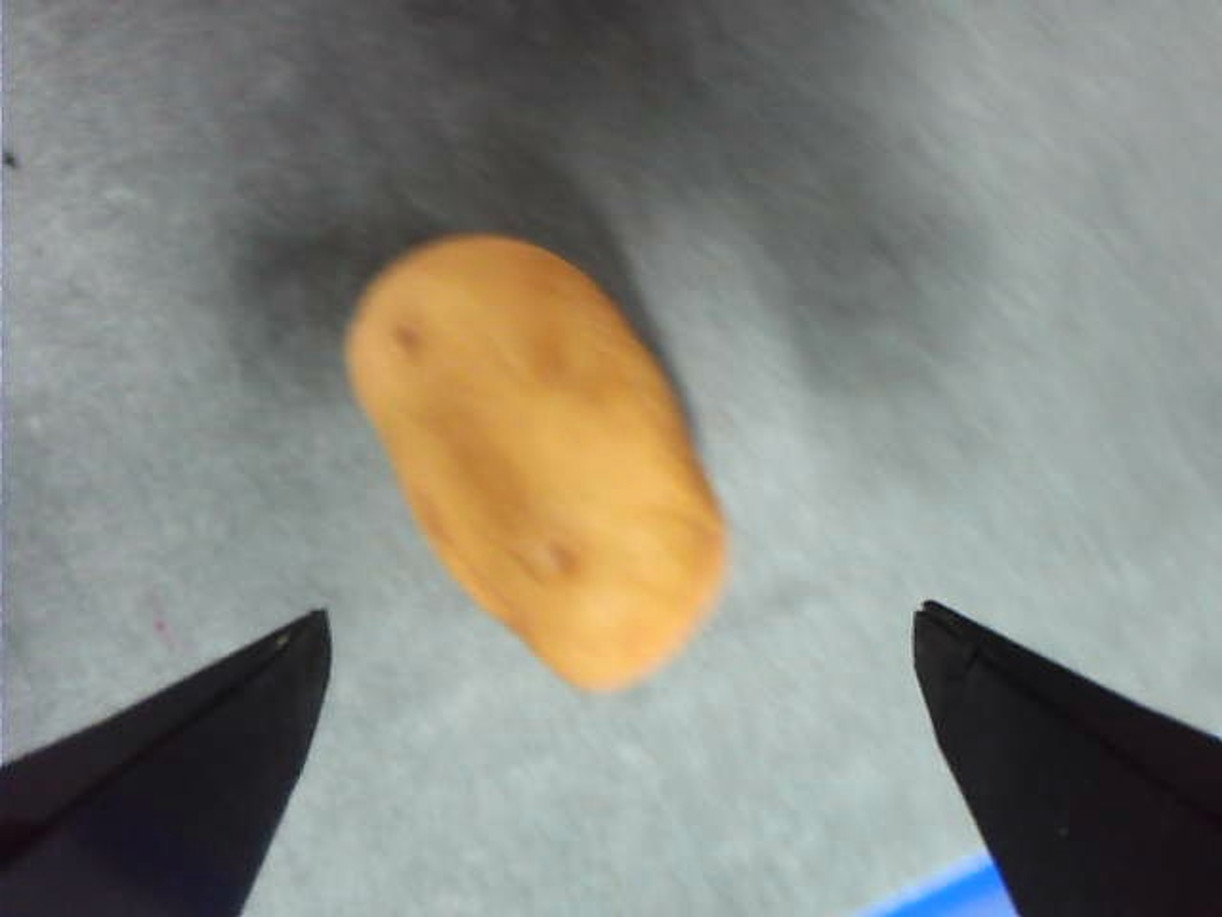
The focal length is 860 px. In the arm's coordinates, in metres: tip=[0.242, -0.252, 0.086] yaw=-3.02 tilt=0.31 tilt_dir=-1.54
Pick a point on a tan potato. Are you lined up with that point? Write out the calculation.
Tan potato: pixel (527, 421)
Spot straight below the gripper: (621, 603)
Gap right in the image ≈ -0.016 m
Gap up in the image ≈ 0.033 m
Image right, in the arm's axes = (cos(yaw), sin(yaw)) = (cos(-3.02), sin(-3.02)) = (-0.993, -0.121)
Image up, in the arm's axes = (-sin(yaw), cos(yaw)) = (0.121, -0.993)
Move = gap right × image right + gap up × image up = -0.016 × (-0.993, -0.121) + 0.033 × (0.121, -0.993) = (0.020, -0.031) m
New position = tip + move = (0.242, -0.252) + (0.020, -0.031) = (0.262, -0.283) m
Length of the move = √(0.020² + (-0.031)²) = 0.037 m
Lined up (within 0.02 m)? 0.037 ≥ 0.02, so no
